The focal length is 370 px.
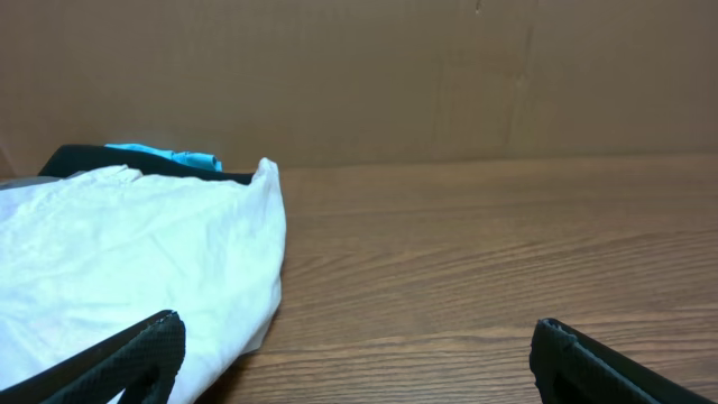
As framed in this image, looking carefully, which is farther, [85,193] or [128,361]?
[85,193]

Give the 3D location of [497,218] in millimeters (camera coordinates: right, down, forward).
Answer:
(183, 20, 490)

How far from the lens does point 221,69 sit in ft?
1.731

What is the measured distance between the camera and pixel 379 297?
353 millimetres

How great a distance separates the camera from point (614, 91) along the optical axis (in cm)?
65.5

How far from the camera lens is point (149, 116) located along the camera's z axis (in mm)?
547

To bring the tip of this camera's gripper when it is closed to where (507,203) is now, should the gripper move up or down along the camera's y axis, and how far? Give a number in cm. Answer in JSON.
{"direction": "up", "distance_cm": 3.3}

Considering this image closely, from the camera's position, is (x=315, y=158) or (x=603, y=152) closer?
(x=315, y=158)

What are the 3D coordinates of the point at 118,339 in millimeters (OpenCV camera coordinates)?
(-50, 28, 74)

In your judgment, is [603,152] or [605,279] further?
[603,152]

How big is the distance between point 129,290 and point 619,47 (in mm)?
780

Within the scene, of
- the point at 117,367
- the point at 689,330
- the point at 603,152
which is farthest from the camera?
the point at 603,152

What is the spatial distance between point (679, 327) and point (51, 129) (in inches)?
31.91

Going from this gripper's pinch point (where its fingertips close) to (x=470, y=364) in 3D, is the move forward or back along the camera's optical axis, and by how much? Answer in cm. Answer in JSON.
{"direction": "forward", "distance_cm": 19.4}

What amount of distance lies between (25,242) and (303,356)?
0.259 m

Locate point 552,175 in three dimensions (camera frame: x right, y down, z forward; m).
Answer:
(0.326, -0.047, 0.619)

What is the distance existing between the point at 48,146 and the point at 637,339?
78.1 cm

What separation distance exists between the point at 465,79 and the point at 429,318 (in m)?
0.420

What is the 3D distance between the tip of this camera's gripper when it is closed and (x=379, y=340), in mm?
229

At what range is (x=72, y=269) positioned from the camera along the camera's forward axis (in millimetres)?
288

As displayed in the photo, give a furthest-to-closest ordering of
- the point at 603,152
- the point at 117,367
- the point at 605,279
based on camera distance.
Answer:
the point at 603,152, the point at 605,279, the point at 117,367

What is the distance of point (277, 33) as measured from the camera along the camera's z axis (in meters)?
0.515

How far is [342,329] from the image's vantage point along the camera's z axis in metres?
0.318

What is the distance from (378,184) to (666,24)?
1.846 ft

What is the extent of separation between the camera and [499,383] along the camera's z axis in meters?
0.275

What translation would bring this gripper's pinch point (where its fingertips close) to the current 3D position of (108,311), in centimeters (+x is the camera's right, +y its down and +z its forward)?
(-17.7, 4.2, 15.8)

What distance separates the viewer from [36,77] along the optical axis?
19.67 inches
